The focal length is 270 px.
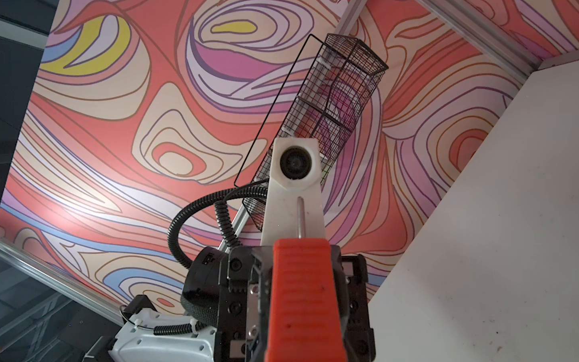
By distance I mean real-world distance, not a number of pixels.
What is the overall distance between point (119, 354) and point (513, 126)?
71.5 cm

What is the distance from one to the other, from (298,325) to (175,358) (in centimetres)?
31.1

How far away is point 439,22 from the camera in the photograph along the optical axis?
590 millimetres

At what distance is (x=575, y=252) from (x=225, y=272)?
1.270 feet

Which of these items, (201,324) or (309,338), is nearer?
(309,338)

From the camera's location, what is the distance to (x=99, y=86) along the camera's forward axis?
65.8 centimetres

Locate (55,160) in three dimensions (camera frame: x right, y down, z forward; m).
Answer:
(-0.579, -0.045, 0.696)

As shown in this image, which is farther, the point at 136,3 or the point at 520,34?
the point at 136,3

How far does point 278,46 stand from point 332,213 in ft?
1.266

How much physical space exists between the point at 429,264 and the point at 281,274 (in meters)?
0.520

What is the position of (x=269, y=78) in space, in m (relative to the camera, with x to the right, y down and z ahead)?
(-0.044, -0.216, 0.632)

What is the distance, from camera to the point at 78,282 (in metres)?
0.752

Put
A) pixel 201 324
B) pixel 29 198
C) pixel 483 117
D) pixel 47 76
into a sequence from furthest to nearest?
pixel 29 198 > pixel 47 76 > pixel 483 117 > pixel 201 324

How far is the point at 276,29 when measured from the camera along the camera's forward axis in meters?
0.615

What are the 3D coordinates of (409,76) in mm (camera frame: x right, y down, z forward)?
(271, -219, 611)

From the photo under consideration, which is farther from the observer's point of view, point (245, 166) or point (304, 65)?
point (245, 166)

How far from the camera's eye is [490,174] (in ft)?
1.593

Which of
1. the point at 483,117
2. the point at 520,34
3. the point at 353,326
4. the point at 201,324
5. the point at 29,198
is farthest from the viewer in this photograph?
the point at 29,198

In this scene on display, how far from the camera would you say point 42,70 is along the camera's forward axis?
660 mm

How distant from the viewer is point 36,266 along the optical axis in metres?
0.734

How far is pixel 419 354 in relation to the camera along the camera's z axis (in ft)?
1.338

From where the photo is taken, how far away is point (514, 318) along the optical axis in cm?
30.7

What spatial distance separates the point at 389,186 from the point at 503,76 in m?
0.332
